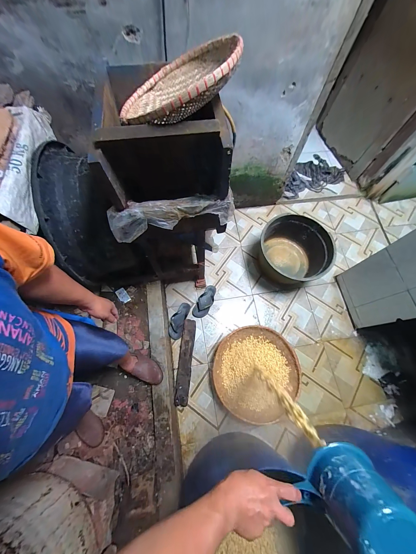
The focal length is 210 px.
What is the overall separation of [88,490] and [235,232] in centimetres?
165.8

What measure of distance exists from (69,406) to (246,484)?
2.037ft

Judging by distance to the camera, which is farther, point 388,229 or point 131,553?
point 388,229

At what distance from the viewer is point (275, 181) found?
1.52 meters

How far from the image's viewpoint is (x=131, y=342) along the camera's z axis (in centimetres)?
125.5

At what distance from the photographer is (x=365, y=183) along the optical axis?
1.78 metres

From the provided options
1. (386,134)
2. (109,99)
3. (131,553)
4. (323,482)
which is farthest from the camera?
(386,134)

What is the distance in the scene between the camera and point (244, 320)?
1462 millimetres

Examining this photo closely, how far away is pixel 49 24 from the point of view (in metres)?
0.67

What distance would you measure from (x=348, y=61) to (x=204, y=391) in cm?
256.6

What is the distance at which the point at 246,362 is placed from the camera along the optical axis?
130.4cm

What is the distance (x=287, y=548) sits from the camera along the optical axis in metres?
0.95

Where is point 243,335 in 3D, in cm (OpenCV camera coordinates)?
(23.6, 39.4, 139.1)

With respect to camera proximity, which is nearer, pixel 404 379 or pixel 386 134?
pixel 404 379

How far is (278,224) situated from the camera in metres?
1.47

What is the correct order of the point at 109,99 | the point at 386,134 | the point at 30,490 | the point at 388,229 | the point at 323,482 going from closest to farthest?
the point at 323,482, the point at 109,99, the point at 30,490, the point at 386,134, the point at 388,229

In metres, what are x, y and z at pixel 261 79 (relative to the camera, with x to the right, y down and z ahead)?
(0.241, -0.886, 0.930)

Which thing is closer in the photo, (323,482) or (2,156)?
(323,482)

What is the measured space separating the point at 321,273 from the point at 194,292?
0.86 meters

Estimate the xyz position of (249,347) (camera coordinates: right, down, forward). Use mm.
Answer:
(281, 473, 1400)

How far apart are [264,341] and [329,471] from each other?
1.03m

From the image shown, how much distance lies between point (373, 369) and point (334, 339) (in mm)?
298

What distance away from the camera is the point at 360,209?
1770 millimetres
